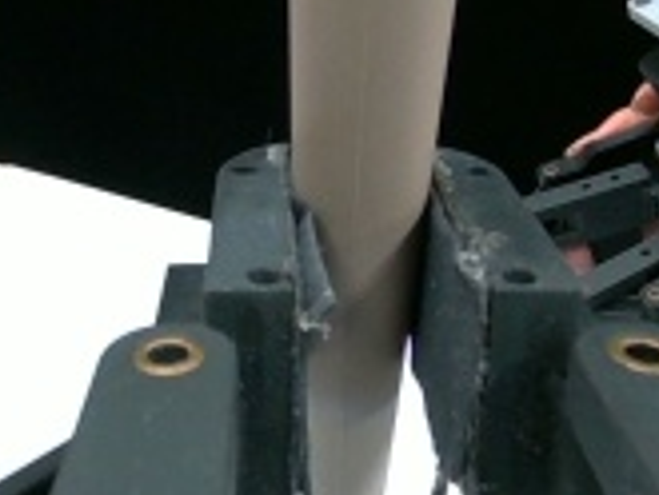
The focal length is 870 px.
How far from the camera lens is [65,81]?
136.5 cm

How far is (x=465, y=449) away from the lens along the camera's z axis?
8.9cm

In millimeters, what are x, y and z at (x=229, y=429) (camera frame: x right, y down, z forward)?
(-7, 13, 64)

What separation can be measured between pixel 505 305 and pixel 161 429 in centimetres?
3.4

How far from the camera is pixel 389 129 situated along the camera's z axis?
3.51 inches

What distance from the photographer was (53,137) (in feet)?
4.691

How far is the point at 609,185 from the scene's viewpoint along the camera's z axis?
302 mm

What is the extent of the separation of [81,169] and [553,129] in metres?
0.770

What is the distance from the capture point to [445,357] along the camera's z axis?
94 millimetres

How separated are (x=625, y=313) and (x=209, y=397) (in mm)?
231

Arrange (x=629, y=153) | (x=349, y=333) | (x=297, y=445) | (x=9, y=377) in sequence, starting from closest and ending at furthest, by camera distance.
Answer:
(x=297, y=445) → (x=349, y=333) → (x=629, y=153) → (x=9, y=377)

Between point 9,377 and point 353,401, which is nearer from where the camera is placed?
point 353,401

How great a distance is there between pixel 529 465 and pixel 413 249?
27 millimetres

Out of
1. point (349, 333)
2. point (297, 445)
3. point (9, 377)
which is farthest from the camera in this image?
point (9, 377)

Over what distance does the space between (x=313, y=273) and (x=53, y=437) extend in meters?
0.369

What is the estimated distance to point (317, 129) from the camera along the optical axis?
91 mm

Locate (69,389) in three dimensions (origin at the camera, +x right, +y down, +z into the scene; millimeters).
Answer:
(-134, 73, 451)

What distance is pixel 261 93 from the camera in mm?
1270

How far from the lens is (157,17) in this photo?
1256mm

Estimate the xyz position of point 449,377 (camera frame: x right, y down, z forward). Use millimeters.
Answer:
(12, 13, 93)

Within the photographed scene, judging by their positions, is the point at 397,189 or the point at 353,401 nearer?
the point at 397,189

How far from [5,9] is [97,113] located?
0.720 ft
